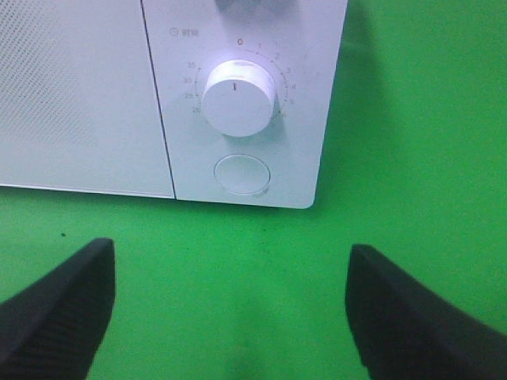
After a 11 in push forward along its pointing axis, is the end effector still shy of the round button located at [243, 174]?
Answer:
No.
